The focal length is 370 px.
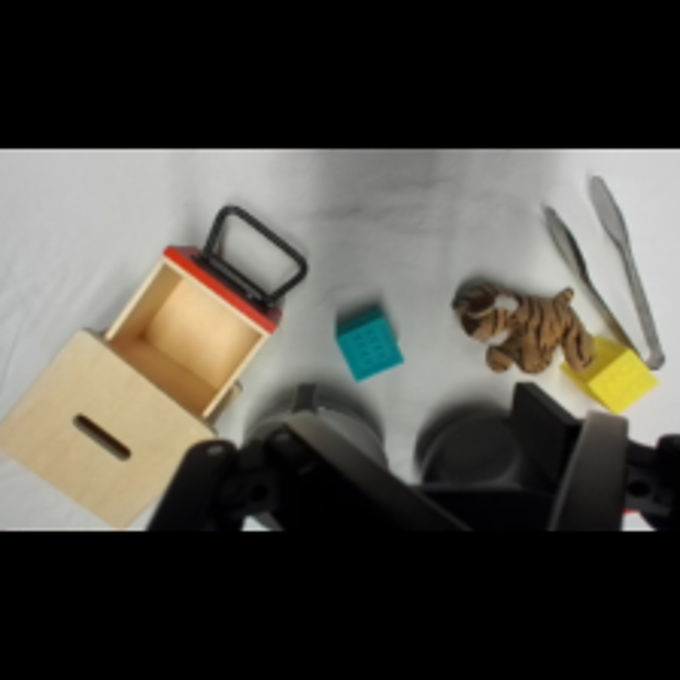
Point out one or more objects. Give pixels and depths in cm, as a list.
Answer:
- plush tiger (523, 326): 38.1 cm
- box (89, 429): 35.5 cm
- yellow block (614, 377): 40.1 cm
- drawer (186, 338): 42.3 cm

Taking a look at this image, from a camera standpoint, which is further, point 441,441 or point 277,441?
point 441,441

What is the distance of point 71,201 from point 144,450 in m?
0.27

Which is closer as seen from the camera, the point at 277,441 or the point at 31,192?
the point at 277,441

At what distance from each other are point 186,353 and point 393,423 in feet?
0.87

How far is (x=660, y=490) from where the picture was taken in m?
0.10

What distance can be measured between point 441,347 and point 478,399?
0.09m

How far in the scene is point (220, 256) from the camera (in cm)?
40.2

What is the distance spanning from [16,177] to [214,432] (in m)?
0.33

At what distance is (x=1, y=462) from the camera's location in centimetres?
46.8

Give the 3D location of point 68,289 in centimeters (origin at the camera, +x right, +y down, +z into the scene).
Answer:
(-30.5, -6.1, 40.9)

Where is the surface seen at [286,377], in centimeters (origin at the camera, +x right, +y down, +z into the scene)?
(-6.6, 4.1, 44.7)

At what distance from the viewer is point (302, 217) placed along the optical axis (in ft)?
1.29

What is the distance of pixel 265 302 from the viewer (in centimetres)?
37.6

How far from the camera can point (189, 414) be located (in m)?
0.35

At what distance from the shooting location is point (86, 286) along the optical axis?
0.41 meters

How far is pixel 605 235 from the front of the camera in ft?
1.33
